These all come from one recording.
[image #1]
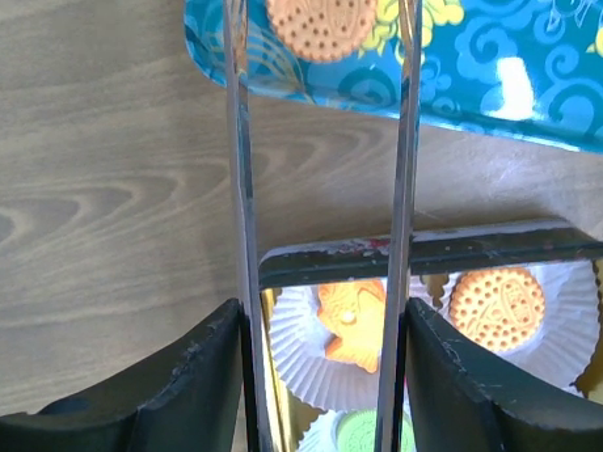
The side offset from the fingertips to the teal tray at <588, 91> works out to 4.9in right.
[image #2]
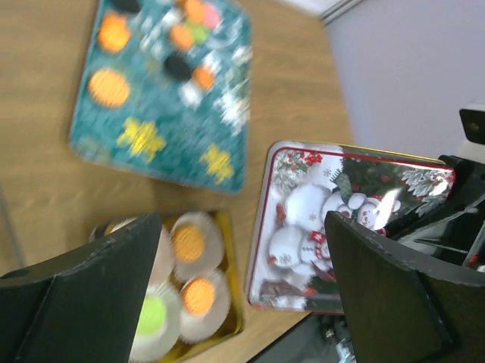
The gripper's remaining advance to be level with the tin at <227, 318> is 1.4in.
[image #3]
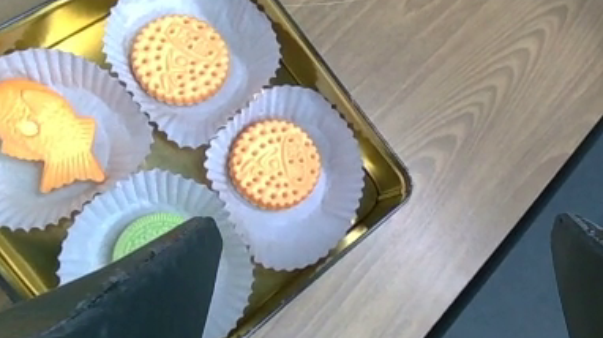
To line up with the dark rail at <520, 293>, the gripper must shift right.
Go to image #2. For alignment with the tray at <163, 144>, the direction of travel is left.
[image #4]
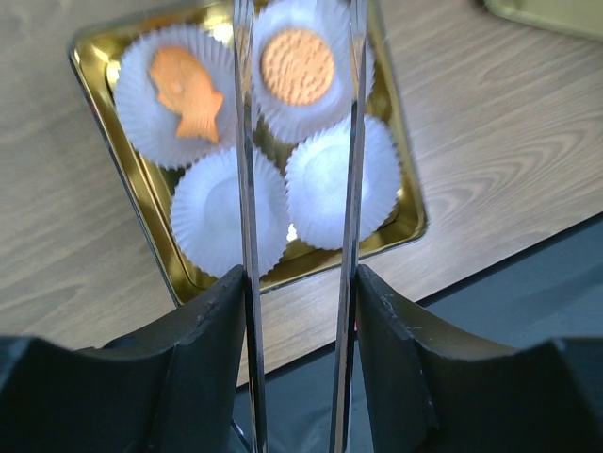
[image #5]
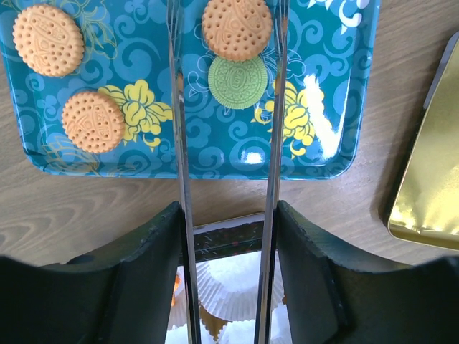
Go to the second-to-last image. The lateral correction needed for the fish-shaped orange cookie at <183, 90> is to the left.
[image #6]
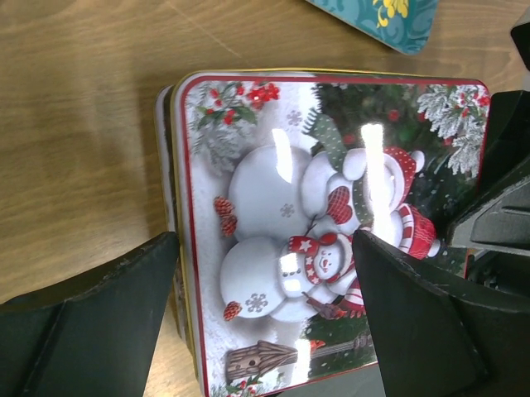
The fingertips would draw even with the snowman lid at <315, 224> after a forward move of 0.4in.
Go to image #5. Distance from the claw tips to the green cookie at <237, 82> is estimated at 4.1in.
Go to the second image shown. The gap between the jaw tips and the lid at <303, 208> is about 5.0in.
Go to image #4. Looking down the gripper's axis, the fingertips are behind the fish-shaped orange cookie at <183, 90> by 5.2in.
